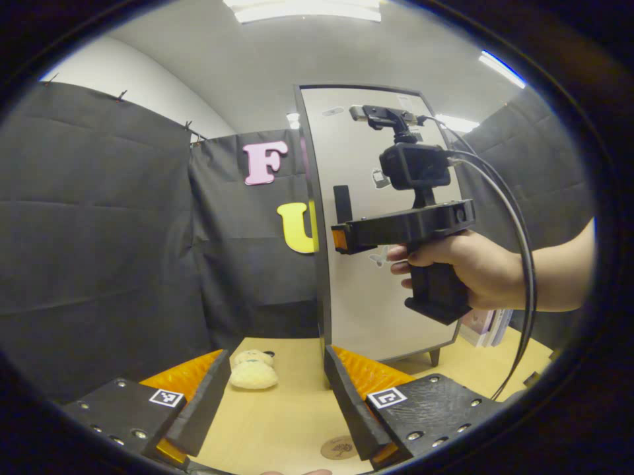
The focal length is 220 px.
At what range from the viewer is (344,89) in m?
0.450

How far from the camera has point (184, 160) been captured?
105.4 centimetres

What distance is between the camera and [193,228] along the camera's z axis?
1.065m

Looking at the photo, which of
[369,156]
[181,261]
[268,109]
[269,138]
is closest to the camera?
[369,156]

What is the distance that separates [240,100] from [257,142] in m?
1.665

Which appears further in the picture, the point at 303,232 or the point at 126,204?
the point at 303,232

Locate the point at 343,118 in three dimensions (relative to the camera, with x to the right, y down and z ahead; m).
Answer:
(0.081, -0.333, 0.448)

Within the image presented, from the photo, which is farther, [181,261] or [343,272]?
[181,261]

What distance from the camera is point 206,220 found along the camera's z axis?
1076mm

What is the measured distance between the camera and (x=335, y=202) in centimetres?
44.3

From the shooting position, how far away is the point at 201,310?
98.5 centimetres

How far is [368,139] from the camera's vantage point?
450 mm

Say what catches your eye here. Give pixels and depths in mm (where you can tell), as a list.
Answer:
- coaster (339, 447)
- small plush toy (251, 371): 538 mm

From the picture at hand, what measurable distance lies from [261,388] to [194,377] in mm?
658

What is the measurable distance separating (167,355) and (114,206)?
832 mm

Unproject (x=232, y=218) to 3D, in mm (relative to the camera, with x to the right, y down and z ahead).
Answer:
(-476, -124, 1129)

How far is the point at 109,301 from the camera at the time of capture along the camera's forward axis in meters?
0.469

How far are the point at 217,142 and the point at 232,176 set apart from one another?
1.115ft
